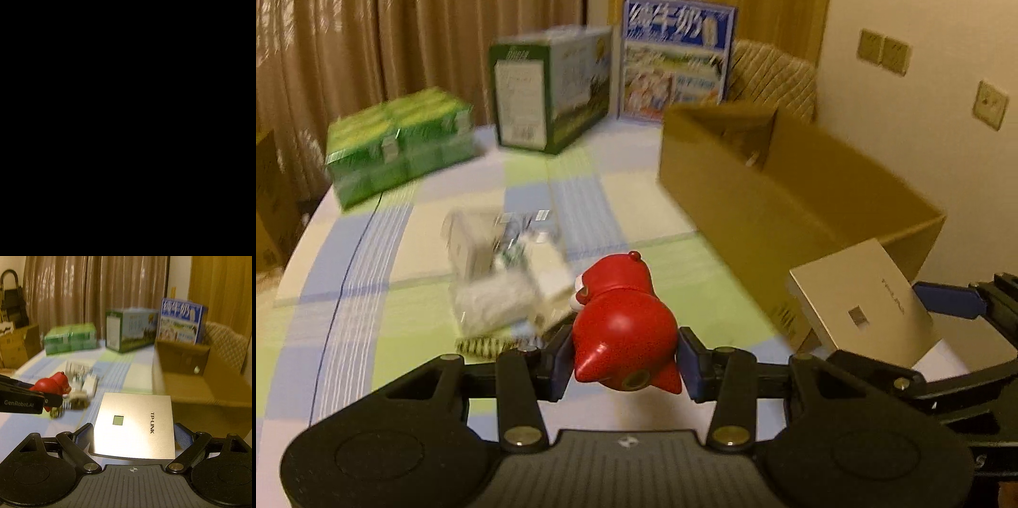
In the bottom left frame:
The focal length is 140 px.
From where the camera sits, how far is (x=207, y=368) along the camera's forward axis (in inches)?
18.77

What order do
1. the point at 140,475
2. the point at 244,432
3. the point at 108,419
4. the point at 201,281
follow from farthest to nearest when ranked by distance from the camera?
the point at 201,281
the point at 244,432
the point at 108,419
the point at 140,475

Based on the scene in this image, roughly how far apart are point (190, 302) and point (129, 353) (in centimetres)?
38.2

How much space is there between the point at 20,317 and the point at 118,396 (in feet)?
7.103

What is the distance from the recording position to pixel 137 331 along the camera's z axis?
0.672 metres

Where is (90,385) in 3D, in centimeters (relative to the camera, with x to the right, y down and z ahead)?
(-10.6, 0.8, 42.7)

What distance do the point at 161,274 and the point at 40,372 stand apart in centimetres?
147.7

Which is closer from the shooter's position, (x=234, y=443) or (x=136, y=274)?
(x=234, y=443)

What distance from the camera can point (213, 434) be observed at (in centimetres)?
22.3

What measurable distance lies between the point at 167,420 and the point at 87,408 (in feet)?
0.873

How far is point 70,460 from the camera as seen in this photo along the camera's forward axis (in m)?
0.060

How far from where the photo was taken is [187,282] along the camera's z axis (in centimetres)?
63.0

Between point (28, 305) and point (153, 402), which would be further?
point (28, 305)

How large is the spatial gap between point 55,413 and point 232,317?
0.988m

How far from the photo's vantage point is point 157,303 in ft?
4.589

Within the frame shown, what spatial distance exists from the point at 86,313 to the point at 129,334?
1.073 meters

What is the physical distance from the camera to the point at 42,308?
1.494 meters

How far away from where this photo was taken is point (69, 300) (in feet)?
4.711

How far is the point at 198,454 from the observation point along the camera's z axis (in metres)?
0.062

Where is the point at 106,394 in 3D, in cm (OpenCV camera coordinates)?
(-2.3, 1.5, 16.7)

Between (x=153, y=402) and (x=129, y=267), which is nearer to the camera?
(x=153, y=402)

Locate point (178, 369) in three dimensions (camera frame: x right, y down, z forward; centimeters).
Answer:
(19.6, -4.7, 51.6)

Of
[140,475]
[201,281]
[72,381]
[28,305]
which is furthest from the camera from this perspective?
[28,305]
